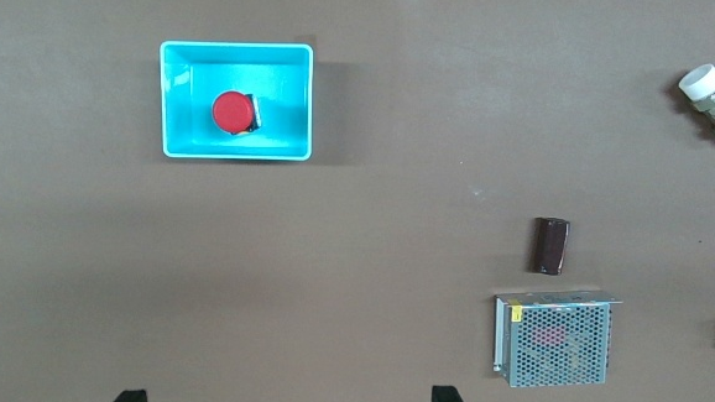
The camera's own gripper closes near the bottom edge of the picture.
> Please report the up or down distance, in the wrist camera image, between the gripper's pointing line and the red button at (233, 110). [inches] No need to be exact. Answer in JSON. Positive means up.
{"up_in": 5}
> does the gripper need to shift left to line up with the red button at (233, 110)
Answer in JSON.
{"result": true}
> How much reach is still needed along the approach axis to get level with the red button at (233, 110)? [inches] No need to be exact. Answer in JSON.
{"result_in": 12}
